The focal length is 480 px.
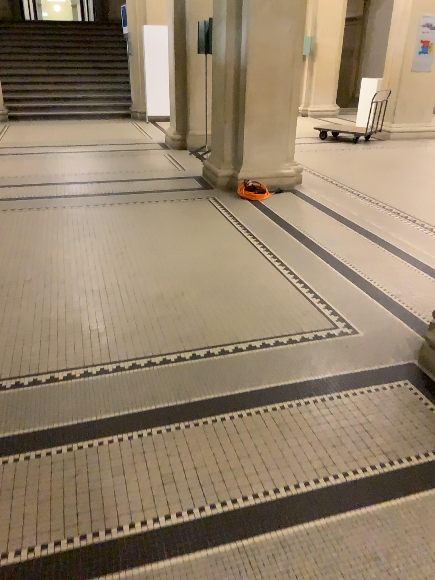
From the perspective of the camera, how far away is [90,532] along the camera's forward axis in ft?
5.27

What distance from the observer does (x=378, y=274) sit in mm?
3547

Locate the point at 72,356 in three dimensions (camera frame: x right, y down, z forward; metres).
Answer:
(-0.76, 0.38, 2.55)

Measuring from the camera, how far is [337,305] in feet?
10.2

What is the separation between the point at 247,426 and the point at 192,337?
779 mm

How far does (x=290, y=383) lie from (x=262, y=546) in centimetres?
89

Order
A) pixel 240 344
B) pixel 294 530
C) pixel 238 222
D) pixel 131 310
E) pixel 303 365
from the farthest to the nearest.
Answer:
1. pixel 238 222
2. pixel 131 310
3. pixel 240 344
4. pixel 303 365
5. pixel 294 530

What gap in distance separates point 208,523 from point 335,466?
55cm

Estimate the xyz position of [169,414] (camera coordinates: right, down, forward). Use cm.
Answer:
(-21, 58, 213)

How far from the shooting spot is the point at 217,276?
350 cm

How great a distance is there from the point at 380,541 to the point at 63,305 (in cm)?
222

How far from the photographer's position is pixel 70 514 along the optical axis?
167 centimetres

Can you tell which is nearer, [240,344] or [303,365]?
[303,365]

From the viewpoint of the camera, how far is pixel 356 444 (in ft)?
6.50

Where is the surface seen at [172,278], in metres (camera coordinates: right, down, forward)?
(-0.32, -0.04, 3.45)

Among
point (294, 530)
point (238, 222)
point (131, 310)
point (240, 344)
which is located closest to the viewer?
point (294, 530)

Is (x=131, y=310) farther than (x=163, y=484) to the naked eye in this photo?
Yes

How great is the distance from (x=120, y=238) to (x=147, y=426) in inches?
95.1

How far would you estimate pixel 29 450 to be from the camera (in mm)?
1912

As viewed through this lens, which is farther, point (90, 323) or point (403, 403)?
point (90, 323)

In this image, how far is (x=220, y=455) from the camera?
6.31 feet

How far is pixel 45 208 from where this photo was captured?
4930 mm

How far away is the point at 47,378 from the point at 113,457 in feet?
2.17
